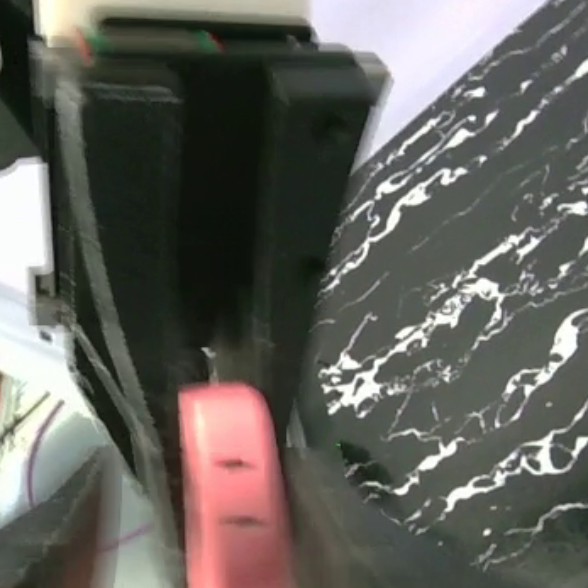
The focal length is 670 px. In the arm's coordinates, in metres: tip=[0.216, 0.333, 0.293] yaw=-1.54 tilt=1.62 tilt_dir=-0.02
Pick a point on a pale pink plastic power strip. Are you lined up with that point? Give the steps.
Pale pink plastic power strip: at (236, 505)
Spot straight below the gripper: (203, 459)
Gap right in the image: about 0.004 m
Gap up in the image: about -0.012 m
Image right, in the arm's axes = (cos(yaw), sin(yaw)) = (cos(-1.54), sin(-1.54)) = (0.031, -1.000)
Image up, in the arm's axes = (-sin(yaw), cos(yaw)) = (1.000, 0.031)
Move = gap right * image right + gap up * image up = 0.004 * (0.031, -1.000) + (-0.012) * (1.000, 0.031) = (-0.012, -0.004) m
Target = tip + move = (0.216, 0.333) + (-0.012, -0.004) = (0.204, 0.329) m
Length of the move = sqrt((-0.012)^2 + (-0.004)^2) = 0.013 m
Lined up (within 0.02 m)? 0.013 < 0.02, so yes
